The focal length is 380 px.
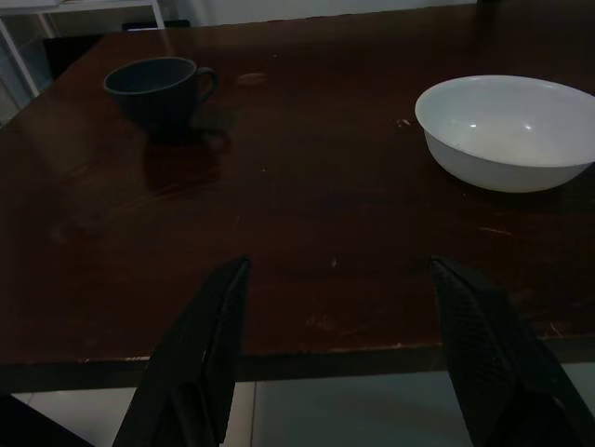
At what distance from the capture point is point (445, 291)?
0.096m

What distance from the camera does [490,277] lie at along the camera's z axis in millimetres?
239

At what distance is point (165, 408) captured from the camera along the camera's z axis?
0.199ft

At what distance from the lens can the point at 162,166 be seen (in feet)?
1.209

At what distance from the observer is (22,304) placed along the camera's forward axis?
0.255m

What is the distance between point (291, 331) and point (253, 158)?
19.4cm

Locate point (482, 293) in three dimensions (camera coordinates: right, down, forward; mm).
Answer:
(41, 16, 83)

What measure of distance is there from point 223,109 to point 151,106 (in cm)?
11.1

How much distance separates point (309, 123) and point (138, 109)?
6.73 inches

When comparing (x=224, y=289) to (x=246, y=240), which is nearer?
(x=224, y=289)

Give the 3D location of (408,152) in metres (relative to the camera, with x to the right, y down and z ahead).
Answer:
(0.102, -0.062, 0.348)

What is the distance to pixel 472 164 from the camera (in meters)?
0.272

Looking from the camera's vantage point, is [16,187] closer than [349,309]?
No

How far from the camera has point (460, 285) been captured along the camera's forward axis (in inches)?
3.47

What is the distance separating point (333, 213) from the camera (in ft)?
0.974

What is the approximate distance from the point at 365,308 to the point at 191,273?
12.2 cm

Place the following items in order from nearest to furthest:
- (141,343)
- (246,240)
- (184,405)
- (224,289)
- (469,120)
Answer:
1. (184,405)
2. (224,289)
3. (141,343)
4. (246,240)
5. (469,120)

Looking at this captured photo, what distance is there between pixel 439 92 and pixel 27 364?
1.200 ft

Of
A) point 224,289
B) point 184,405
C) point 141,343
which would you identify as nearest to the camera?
point 184,405

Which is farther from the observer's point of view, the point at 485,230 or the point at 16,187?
the point at 16,187

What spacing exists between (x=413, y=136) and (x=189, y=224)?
0.225 metres

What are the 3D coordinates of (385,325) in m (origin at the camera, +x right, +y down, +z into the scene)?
(0.051, 0.061, 0.219)

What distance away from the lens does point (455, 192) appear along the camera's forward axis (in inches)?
11.83
